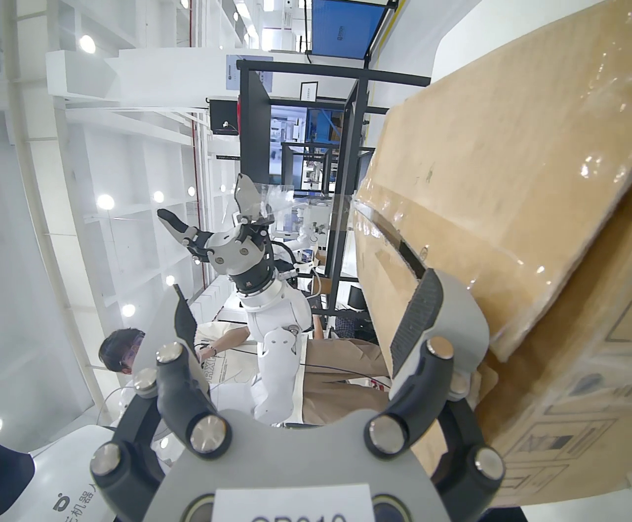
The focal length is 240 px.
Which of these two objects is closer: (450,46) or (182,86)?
(450,46)

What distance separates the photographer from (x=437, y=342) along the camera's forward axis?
74 mm

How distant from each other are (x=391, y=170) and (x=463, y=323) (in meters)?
0.20

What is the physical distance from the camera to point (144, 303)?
169.29 inches

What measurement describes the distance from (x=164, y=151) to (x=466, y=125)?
5.59m

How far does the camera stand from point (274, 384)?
0.43 meters

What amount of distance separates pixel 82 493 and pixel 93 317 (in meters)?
4.20

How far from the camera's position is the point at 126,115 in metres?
3.56

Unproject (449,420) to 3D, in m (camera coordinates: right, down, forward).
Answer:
(0.043, 0.050, 0.074)

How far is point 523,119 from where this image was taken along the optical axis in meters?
0.09

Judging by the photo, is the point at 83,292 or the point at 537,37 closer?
the point at 537,37

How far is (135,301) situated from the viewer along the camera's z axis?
4.12 meters

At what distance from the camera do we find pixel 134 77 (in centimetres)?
287.2

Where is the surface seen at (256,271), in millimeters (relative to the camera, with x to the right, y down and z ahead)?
(-83, 17, 346)

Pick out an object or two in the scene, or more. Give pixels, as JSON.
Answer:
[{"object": "box", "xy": [494, 173]}]

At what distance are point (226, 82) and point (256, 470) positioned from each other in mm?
3698

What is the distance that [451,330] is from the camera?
3.03 inches

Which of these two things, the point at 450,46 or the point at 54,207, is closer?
the point at 450,46
